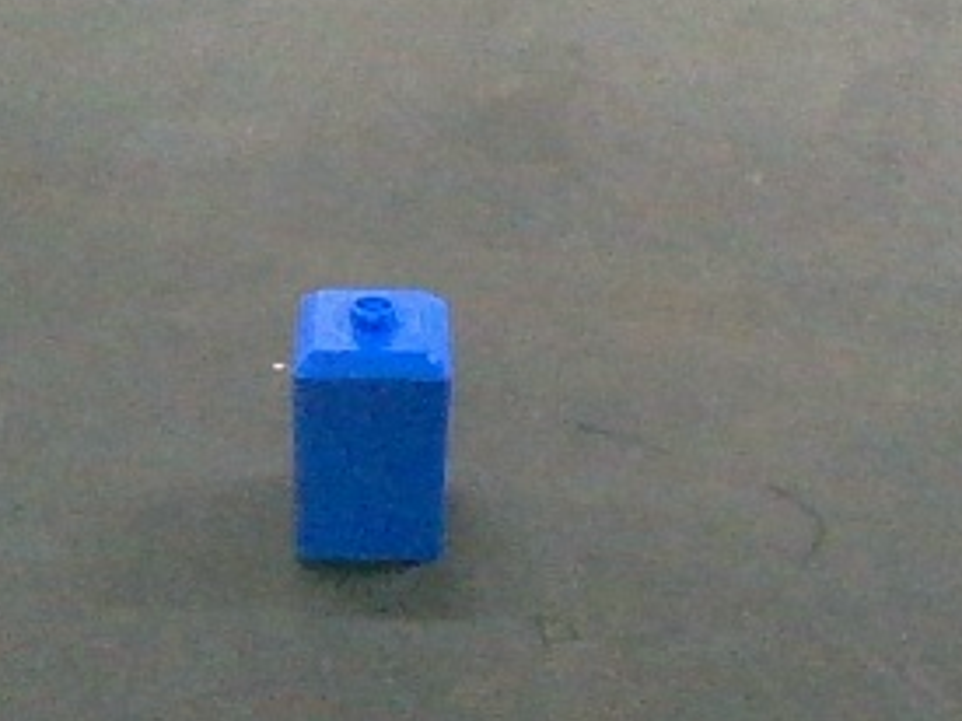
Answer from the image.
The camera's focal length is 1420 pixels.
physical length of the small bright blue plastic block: 82 millimeters
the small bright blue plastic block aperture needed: 43 millimeters
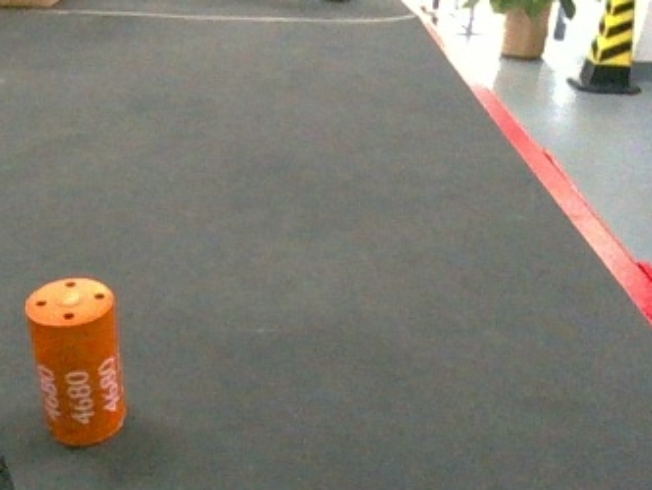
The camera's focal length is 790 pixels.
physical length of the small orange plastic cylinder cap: 89 millimeters
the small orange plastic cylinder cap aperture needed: 41 millimeters
